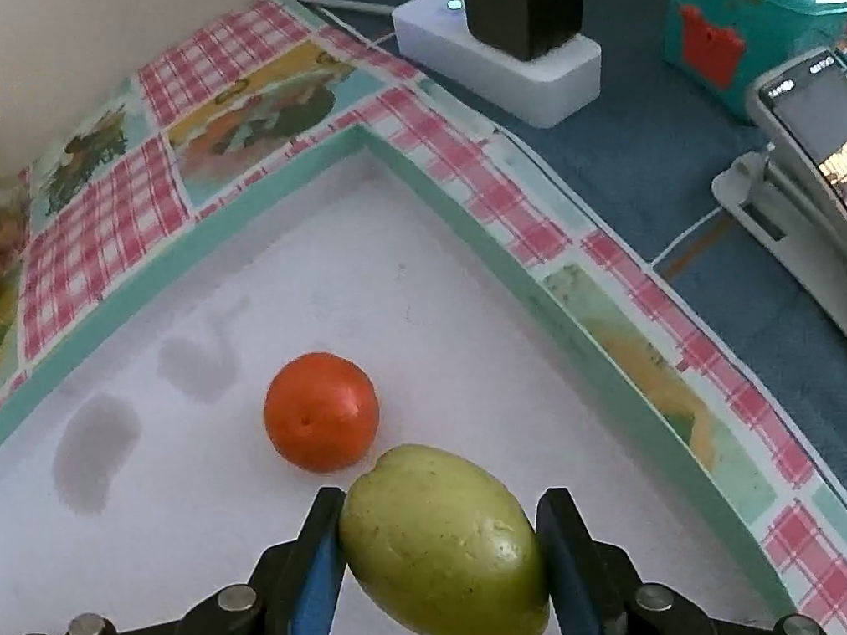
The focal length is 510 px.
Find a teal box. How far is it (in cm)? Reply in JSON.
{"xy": [751, 5], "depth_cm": 14.6}
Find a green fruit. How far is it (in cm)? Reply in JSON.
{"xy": [445, 549], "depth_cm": 9.4}
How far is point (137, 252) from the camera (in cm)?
21.8
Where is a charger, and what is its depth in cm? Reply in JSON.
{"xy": [507, 29], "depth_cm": 18.8}
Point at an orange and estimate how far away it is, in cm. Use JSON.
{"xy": [320, 411], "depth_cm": 14.2}
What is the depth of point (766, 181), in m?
0.178
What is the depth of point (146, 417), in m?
0.186
